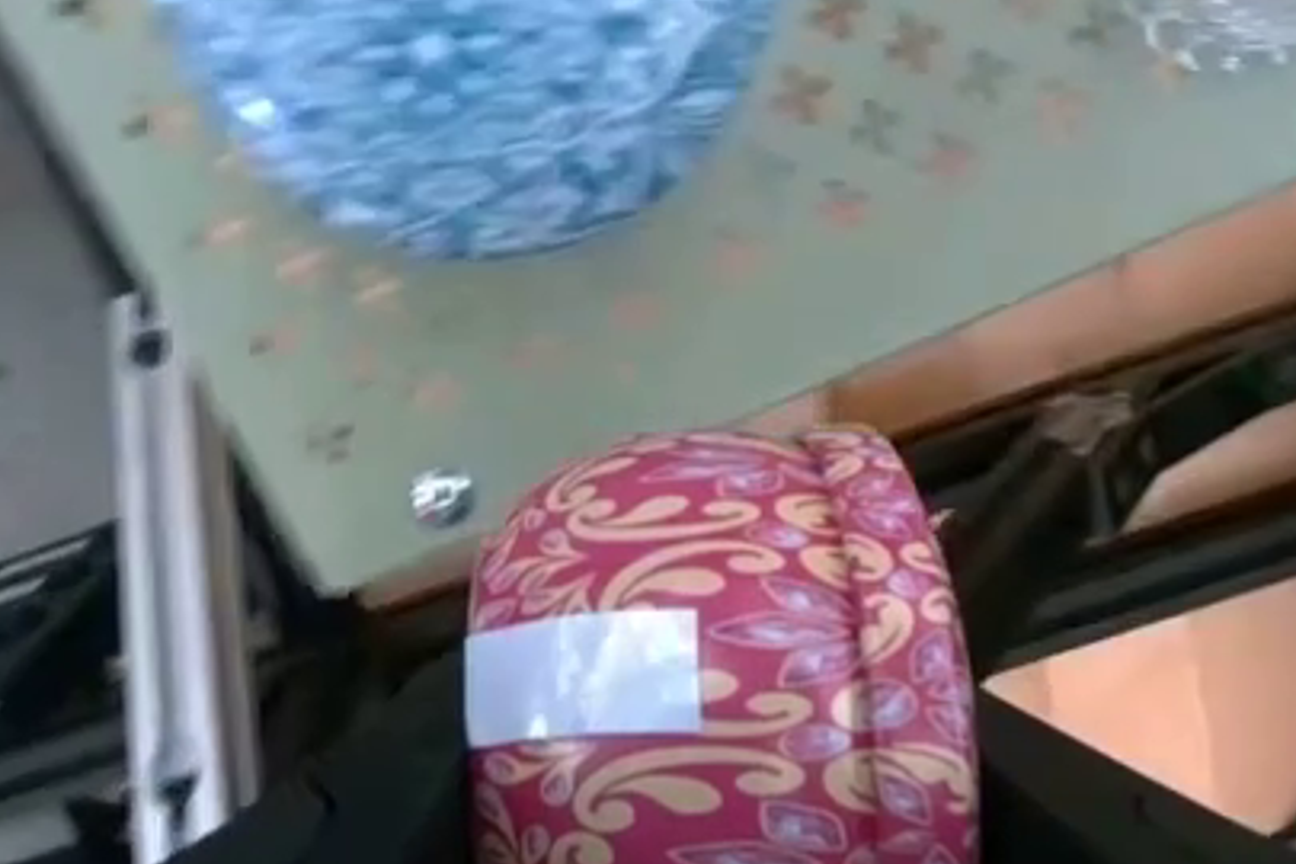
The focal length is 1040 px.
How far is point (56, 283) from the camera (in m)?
1.06
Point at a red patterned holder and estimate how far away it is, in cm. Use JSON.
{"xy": [728, 760], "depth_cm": 7.3}
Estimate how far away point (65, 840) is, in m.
0.31
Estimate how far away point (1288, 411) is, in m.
0.28
